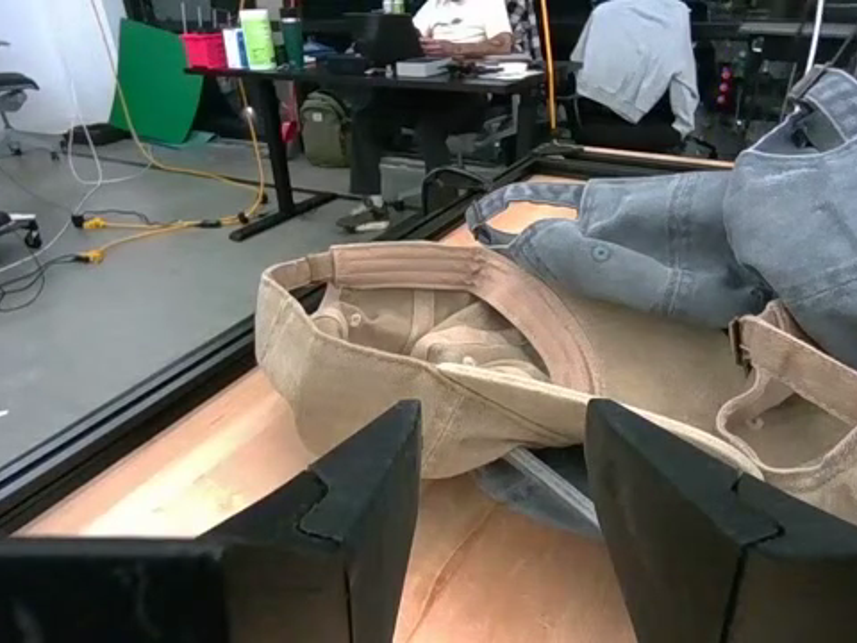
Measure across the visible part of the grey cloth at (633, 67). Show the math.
Real size ≈ 57.6 cm
Endpoints: (581, 67), (695, 67)
Apparent size = 695 - 581 = 114 px
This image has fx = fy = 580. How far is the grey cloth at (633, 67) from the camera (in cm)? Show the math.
Depth = focal length · real size / apparent size = 580 · 57.6 / 114 = 293.1 cm
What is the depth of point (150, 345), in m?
2.072
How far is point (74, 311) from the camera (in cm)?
228.5
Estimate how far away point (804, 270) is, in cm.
22.2
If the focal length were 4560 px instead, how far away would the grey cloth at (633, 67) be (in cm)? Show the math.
Depth = focal length · real size / apparent size = 4560 · 57.6 / 114 = 2304.0 cm
